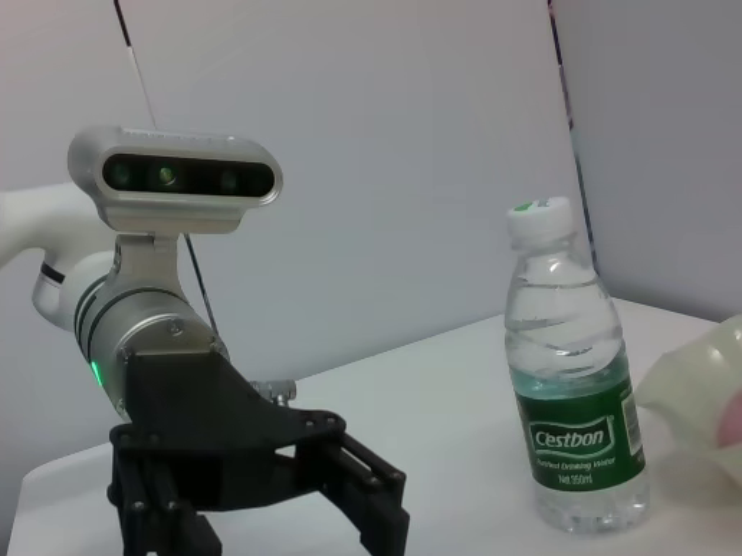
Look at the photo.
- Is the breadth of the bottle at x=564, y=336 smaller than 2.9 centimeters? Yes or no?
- No.
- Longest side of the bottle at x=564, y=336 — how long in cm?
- Maybe 17.9 centimeters.
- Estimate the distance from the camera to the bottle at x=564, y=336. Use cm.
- Roughly 44.1 centimeters.
